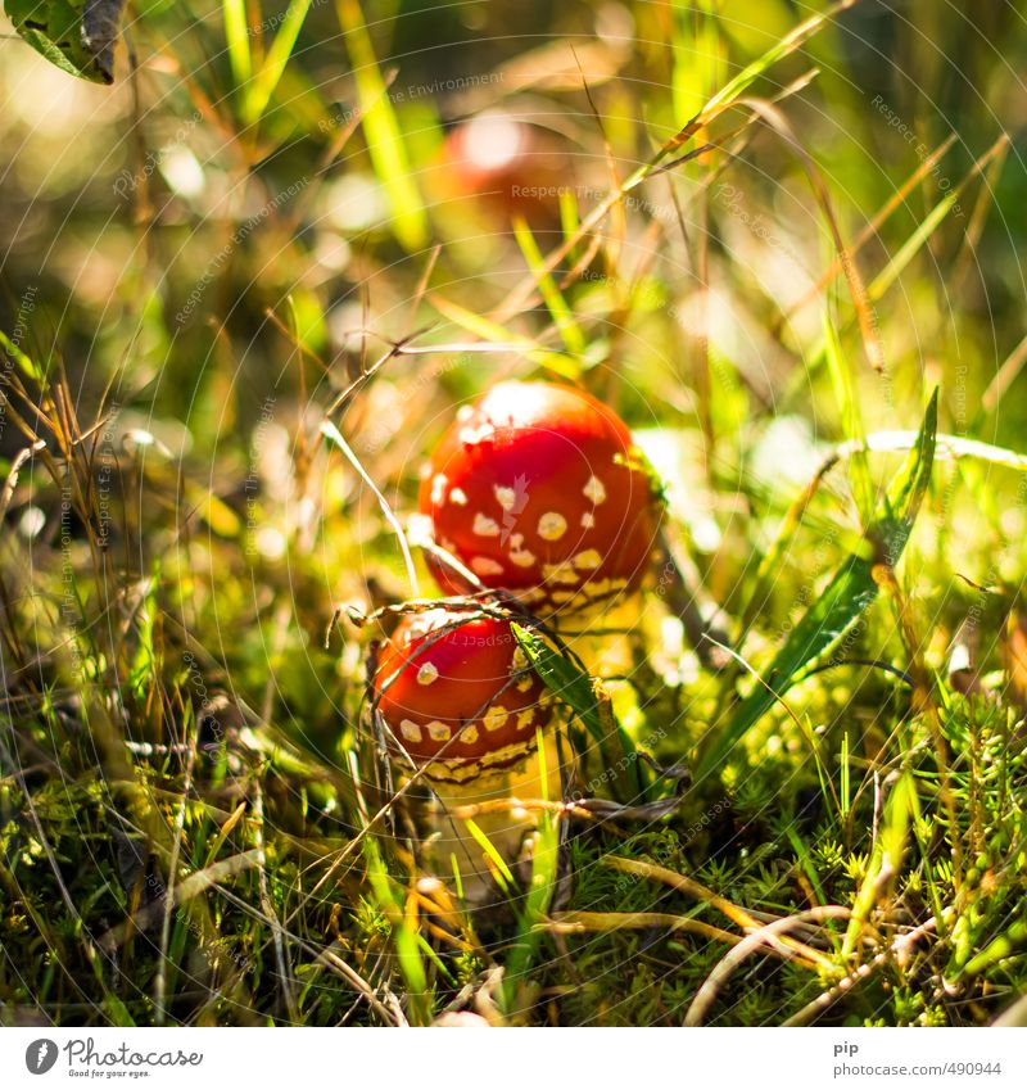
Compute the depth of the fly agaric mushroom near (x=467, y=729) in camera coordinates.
Approx. 30.9 cm.
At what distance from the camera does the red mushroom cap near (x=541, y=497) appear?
Approx. 31.4 cm.
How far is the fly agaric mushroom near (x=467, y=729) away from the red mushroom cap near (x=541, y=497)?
Approx. 5.7 cm.
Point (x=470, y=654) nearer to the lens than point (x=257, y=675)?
Yes.
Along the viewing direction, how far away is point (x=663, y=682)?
Approx. 35.3 cm.
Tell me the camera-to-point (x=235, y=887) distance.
Approx. 31.1 cm.
